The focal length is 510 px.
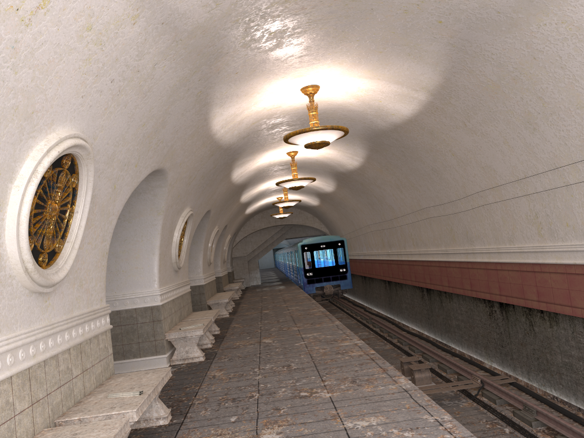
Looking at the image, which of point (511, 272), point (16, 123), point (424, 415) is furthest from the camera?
point (511, 272)

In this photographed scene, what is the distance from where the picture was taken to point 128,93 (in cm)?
442

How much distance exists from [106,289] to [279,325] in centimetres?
421

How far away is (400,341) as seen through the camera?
12.6 meters

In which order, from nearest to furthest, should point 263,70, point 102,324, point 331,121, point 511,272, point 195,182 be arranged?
1. point 102,324
2. point 263,70
3. point 511,272
4. point 195,182
5. point 331,121

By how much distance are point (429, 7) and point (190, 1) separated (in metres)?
2.54

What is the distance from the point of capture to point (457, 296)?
10828 mm

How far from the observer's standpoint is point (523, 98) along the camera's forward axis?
5.97 meters

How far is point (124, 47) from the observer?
12.6 ft

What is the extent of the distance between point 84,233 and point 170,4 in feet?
7.12

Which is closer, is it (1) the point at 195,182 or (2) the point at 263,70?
(2) the point at 263,70

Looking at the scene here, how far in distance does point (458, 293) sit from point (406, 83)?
16.6 feet

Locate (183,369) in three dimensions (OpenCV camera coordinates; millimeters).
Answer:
(-1635, 2261, 7672)

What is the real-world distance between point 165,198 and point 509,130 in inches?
195

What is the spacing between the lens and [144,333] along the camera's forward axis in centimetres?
806

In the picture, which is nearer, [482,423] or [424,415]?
[424,415]

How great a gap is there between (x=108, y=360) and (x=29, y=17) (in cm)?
359

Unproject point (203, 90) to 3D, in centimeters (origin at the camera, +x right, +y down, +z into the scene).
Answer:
(-103, -150, 595)

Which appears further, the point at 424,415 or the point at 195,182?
the point at 195,182

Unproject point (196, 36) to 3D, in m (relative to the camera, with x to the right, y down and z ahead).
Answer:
(-0.87, -1.67, 4.67)

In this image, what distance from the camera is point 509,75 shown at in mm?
5788

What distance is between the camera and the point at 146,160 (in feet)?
19.4

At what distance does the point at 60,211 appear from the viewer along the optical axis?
14.3 feet
